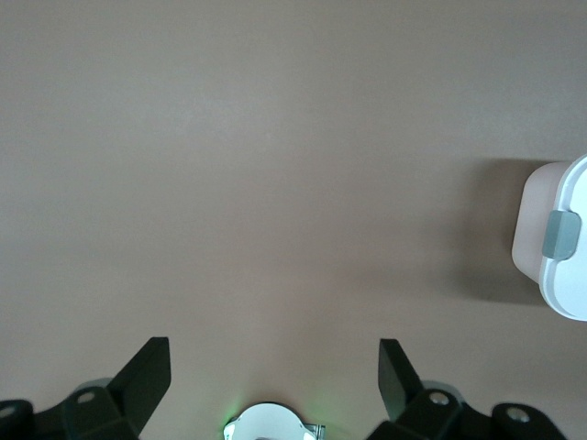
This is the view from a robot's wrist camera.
Please report the distance between the lens and the box. Round it. Answer: 47 centimetres
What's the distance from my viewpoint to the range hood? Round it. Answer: Not in view
how far away is point x=481, y=22 from the camera in this shot
Round it. Answer: 57 centimetres
how far is it point x=235, y=203 to point x=563, y=114
Round it. Answer: 58 centimetres
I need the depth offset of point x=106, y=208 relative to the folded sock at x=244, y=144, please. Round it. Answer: Not in this picture
